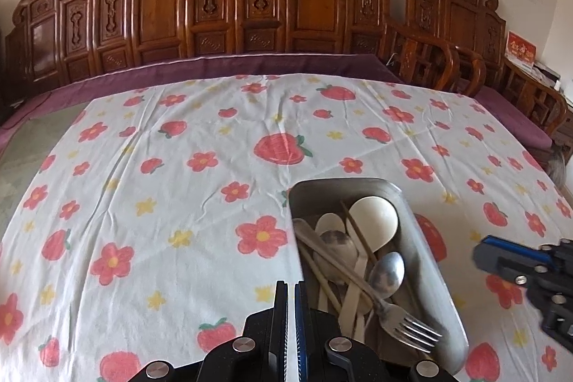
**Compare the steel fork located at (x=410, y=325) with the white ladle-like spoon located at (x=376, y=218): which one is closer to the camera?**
steel fork

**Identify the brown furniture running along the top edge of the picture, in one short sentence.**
It is a carved wooden seat with a tall panelled back.

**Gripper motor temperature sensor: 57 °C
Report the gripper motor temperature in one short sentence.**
The gripper motor temperature is 57 °C.

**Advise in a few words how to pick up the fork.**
Grip the handle, avoiding the tines.

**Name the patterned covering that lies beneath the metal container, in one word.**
Tablecloth

